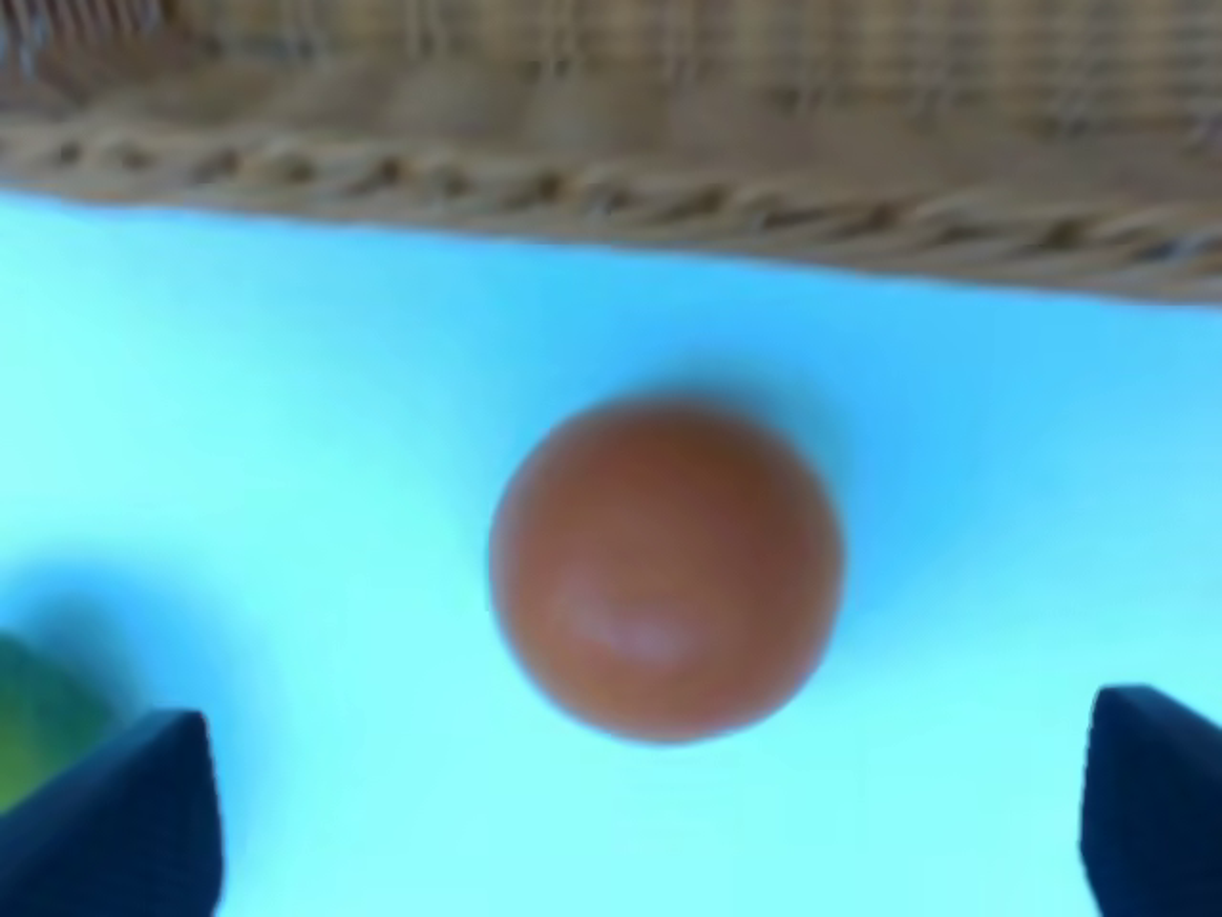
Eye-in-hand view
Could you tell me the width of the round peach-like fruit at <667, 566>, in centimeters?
about 6.4 centimeters

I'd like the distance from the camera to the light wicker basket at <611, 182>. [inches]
about 6.7 inches

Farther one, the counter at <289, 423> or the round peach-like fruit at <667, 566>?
the counter

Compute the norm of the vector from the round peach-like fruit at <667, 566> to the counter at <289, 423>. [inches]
about 3.8 inches

